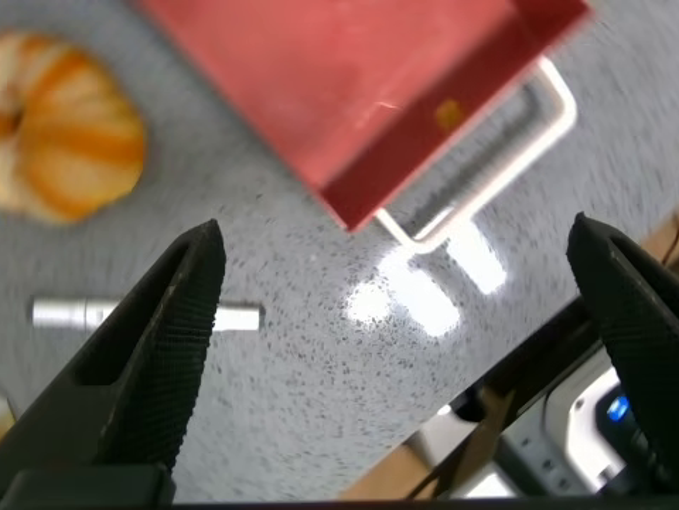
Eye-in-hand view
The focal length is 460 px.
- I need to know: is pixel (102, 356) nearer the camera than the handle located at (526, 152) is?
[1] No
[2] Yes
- [2] Yes
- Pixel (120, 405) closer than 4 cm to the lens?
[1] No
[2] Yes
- [1] No
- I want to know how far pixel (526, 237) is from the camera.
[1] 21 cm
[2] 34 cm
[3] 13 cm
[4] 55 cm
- [2] 34 cm
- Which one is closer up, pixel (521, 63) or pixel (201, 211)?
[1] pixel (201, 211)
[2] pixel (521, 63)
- [2] pixel (521, 63)
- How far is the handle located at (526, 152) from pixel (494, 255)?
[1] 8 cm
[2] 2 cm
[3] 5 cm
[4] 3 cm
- [1] 8 cm
